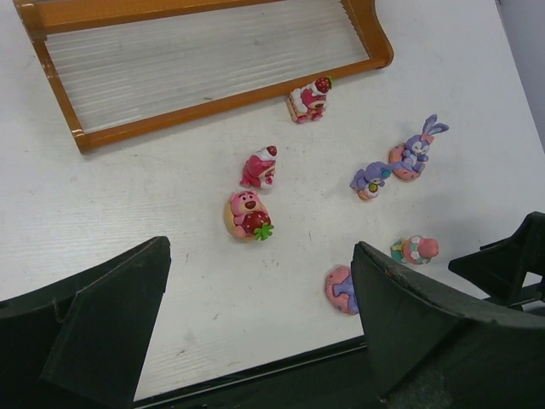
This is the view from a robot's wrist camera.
From the camera's view, does putting your hand on the left side of the small toy at <411, 152> and pushing move the small toy at <411, 152> toward the pink figurine at <260, 168>?
A) no B) yes
Answer: A)
Always grabbing the rightmost remaining item in view, which of the small toy at <411, 152> or the pink figurine at <260, 168> gets picked second?
A) the pink figurine B) the small toy
Answer: A)
